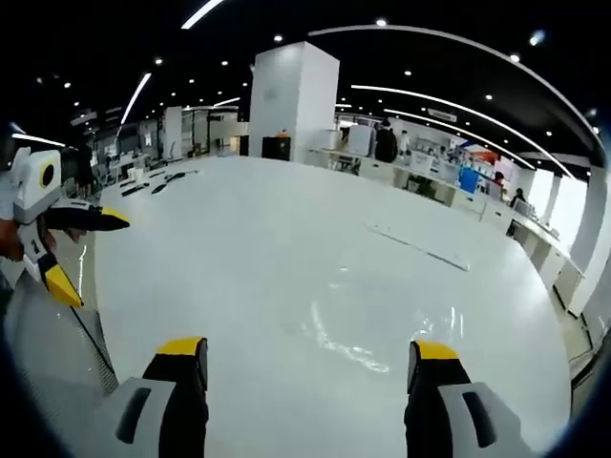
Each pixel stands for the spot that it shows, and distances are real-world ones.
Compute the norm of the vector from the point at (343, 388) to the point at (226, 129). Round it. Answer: 690 cm
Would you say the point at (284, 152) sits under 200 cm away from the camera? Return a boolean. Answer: false
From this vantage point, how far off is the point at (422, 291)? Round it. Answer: 31 cm
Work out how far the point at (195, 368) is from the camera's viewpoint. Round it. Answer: 6 cm
